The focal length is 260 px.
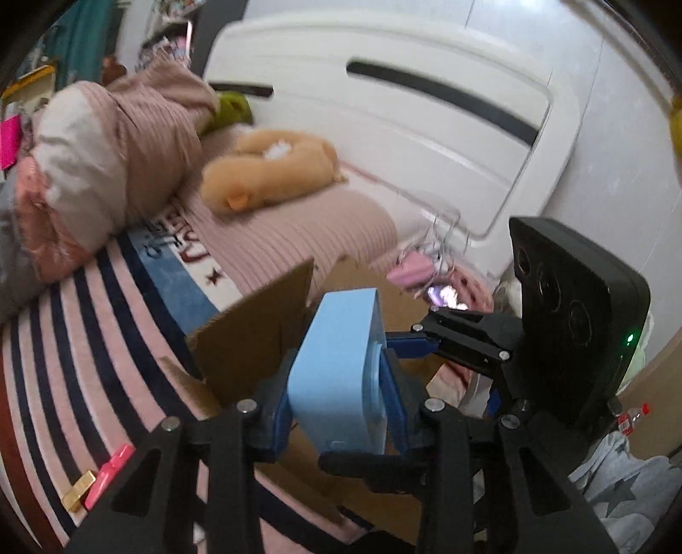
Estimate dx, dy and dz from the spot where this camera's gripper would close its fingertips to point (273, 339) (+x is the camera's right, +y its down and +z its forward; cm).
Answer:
(-6.8, 1.7, 12.7)

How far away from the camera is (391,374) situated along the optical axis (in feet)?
0.329

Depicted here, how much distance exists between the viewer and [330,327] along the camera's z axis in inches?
4.56

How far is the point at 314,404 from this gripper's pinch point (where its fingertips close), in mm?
44

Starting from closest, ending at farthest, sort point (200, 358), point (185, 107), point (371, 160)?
point (200, 358), point (185, 107), point (371, 160)

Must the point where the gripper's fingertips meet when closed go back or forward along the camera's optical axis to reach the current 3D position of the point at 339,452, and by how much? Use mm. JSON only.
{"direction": "back", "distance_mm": 30}

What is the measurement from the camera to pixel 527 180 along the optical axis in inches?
17.01

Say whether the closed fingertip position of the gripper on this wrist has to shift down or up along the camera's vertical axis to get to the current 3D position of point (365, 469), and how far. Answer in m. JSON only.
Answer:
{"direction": "down", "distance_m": 0.041}

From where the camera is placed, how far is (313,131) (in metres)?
0.686

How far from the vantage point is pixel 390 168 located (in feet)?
2.010

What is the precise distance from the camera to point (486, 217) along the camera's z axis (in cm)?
52.8

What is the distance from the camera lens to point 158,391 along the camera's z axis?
259 mm

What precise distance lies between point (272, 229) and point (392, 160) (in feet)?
1.263

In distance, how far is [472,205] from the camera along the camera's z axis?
53.7 cm

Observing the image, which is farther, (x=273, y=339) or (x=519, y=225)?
(x=273, y=339)

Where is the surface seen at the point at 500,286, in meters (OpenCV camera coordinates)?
(0.409, -0.004, 0.582)

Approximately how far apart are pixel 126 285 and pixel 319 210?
1.259 ft

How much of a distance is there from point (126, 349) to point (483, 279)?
0.717 meters

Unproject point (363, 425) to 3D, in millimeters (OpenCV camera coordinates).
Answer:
(8, 52, 89)

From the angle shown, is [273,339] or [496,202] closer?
[273,339]

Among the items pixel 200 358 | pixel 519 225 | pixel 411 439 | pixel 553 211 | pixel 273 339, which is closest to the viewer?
pixel 411 439

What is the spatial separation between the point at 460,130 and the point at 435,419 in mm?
623

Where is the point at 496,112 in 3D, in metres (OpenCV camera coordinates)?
(0.349, -0.392, 0.407)

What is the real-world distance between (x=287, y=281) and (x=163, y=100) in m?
0.504

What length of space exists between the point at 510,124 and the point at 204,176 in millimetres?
659

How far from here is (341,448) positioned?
4.02 inches

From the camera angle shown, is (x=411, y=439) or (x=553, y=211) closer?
(x=411, y=439)
